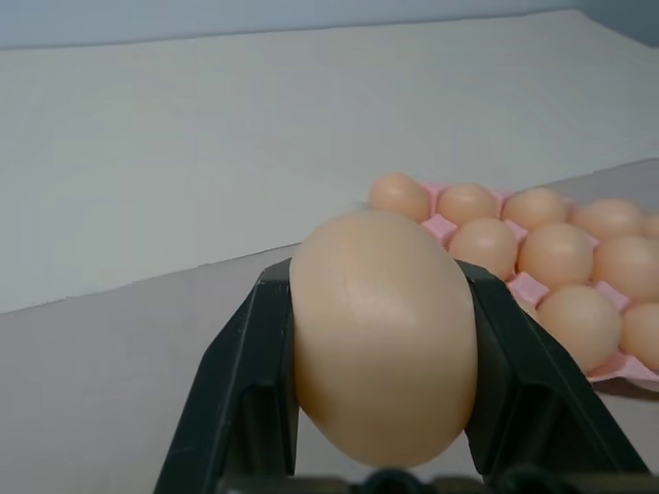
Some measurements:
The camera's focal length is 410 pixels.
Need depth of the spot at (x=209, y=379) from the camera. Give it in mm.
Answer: Approximately 62 mm.
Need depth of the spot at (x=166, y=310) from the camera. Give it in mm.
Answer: Approximately 243 mm.
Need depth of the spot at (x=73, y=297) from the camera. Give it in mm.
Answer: Approximately 245 mm.
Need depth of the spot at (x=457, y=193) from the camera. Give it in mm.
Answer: Approximately 268 mm.
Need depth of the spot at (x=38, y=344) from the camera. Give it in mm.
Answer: Approximately 223 mm.
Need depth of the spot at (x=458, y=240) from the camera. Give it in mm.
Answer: Approximately 242 mm.
